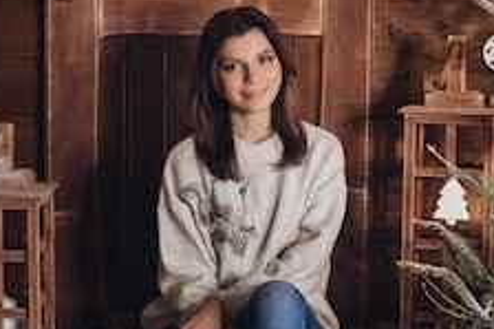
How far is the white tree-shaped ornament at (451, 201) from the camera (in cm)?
354.1
